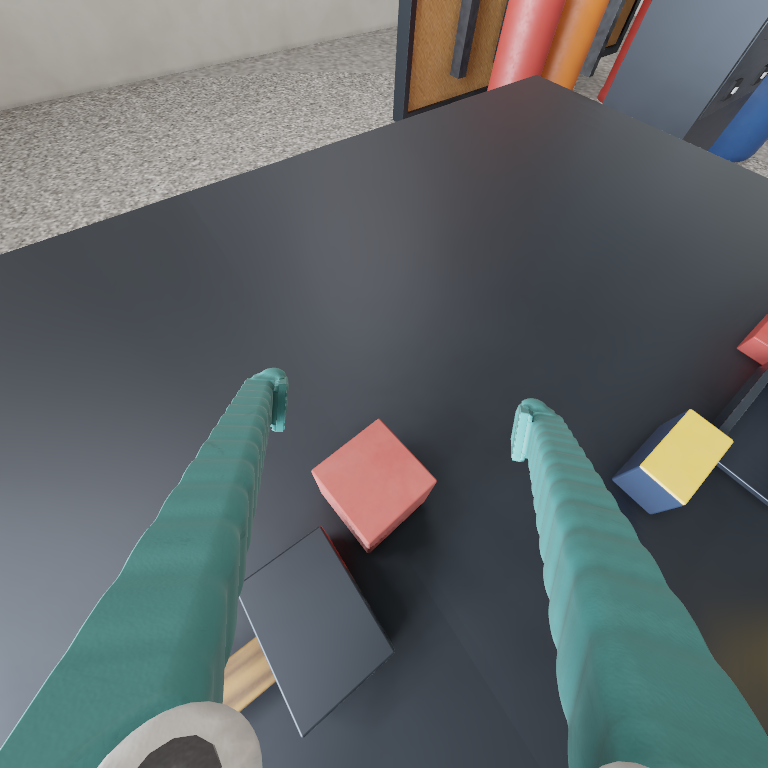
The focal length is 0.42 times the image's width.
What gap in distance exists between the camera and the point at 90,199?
6.496ft

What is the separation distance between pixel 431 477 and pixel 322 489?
102mm

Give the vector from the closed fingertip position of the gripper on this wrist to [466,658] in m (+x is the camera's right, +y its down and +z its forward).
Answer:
(0.059, 0.220, 0.006)

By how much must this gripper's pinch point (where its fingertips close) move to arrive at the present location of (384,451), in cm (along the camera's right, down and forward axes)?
(-1.3, 4.0, 1.7)

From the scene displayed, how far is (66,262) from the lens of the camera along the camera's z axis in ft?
1.759

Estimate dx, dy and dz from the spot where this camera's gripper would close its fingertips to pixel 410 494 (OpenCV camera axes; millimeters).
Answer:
(9, 73, -2)

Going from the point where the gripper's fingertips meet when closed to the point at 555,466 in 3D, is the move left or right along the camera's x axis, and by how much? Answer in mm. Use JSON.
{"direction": "right", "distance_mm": 64}

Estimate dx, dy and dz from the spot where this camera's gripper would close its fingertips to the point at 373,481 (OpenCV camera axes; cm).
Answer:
(-2.3, 6.3, 0.2)

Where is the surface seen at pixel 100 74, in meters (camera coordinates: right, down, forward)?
(-2.131, -2.326, 2.619)

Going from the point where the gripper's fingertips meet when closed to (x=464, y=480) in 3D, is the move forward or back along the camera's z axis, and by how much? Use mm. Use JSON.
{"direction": "forward", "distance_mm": 87}

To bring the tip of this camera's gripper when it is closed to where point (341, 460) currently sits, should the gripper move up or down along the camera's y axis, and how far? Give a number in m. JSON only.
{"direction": "down", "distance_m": 0.046}

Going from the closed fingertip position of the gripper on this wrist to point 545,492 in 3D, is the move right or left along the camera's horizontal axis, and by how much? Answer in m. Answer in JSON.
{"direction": "right", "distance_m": 0.057}

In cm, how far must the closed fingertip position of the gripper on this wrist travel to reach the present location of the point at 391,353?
18.3

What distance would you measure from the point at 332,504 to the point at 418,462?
96 millimetres

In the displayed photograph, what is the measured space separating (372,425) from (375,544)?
0.109m

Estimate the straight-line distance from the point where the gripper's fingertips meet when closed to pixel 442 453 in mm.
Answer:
129

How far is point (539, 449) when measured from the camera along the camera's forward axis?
0.195 meters

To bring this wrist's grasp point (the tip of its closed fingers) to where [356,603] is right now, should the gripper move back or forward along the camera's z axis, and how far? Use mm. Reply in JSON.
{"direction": "back", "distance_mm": 27}

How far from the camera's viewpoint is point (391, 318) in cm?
50.5

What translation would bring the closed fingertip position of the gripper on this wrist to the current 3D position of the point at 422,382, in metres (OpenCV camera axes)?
(0.036, -0.024, 0.150)
